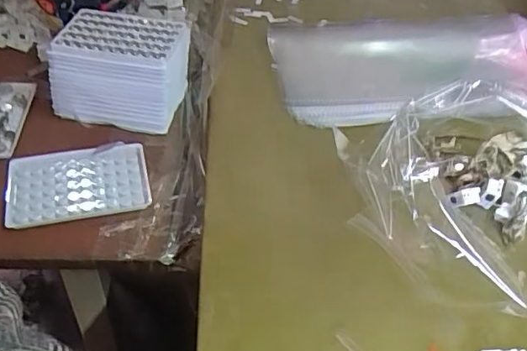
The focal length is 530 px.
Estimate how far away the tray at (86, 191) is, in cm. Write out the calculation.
Edge pixels: (4, 198), (148, 175)
Physical size ≈ 14.3 cm
Size in pixels = √((148 − 4)² + (198 − 175)²) = 146 px
Distance from the camera = focal length × physical size ÷ size in pixels = 530 × 14.3 ÷ 146 = 51.9 cm
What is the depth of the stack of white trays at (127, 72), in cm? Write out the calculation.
Edge pixels: (47, 70), (188, 70)
Physical size ≈ 15.6 cm
Size in pixels = 188 − 47 = 141 px
Distance from the camera = focal length × physical size ÷ size in pixels = 530 × 15.6 ÷ 141 = 58.6 cm
